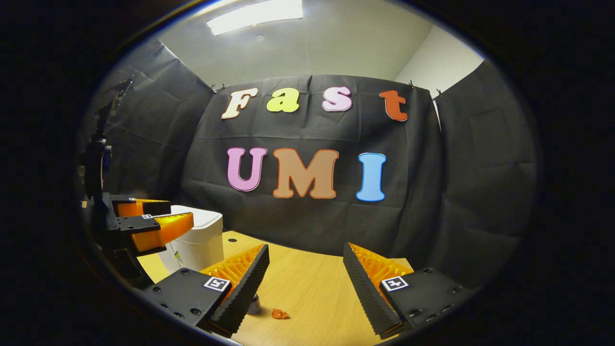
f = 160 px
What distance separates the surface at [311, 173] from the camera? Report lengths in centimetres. ~84.8 cm
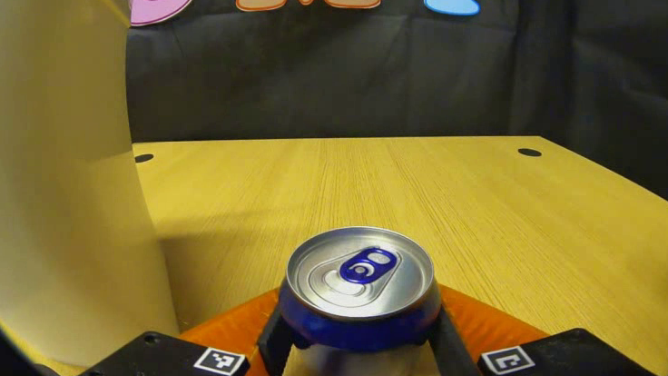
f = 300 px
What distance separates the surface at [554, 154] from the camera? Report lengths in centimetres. ~48.0 cm
